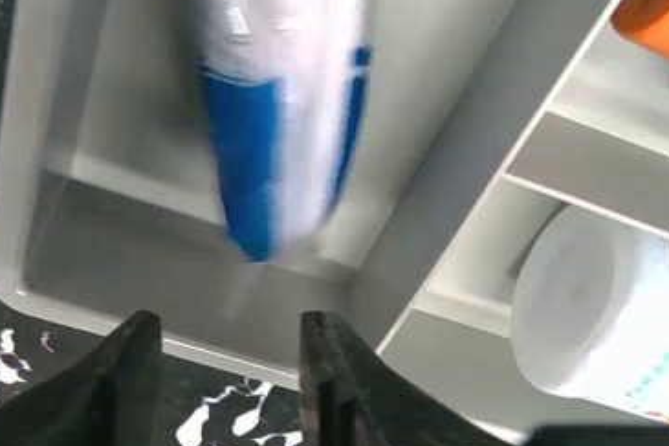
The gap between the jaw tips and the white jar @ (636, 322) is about 3.2 inches.
